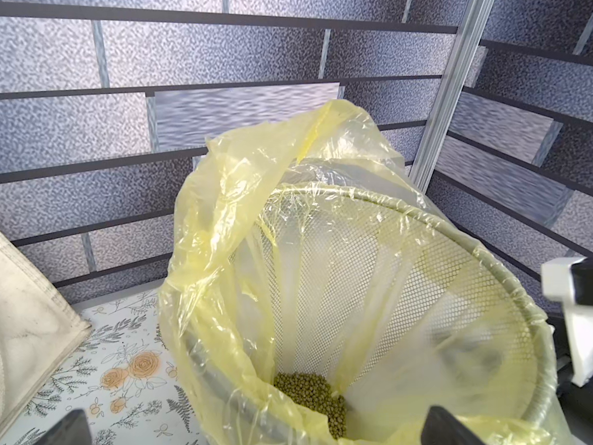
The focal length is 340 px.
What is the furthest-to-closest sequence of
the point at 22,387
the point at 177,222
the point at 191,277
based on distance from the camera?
the point at 22,387 → the point at 177,222 → the point at 191,277

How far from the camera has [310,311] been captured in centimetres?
37.6

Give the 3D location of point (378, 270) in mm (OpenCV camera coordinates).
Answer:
(77, 44, 343)

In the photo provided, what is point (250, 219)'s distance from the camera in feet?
0.662

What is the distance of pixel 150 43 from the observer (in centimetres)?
42.2

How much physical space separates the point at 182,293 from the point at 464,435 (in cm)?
13.6

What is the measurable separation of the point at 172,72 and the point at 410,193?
348 mm

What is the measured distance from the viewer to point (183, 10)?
16.89 inches

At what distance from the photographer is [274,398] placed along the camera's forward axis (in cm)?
15.4

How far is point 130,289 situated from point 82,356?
0.139m

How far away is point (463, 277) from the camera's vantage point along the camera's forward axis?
290mm

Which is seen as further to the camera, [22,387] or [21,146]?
[21,146]

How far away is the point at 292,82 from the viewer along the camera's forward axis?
1.905 ft

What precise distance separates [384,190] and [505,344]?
0.146m

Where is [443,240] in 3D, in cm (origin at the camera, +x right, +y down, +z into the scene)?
(12.0, 1.4, 30.3)

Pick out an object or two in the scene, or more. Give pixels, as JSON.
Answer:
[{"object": "yellow-lined mesh bin", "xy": [495, 264]}]

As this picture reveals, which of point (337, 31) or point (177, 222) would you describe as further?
point (337, 31)

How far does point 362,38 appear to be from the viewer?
2.043 ft
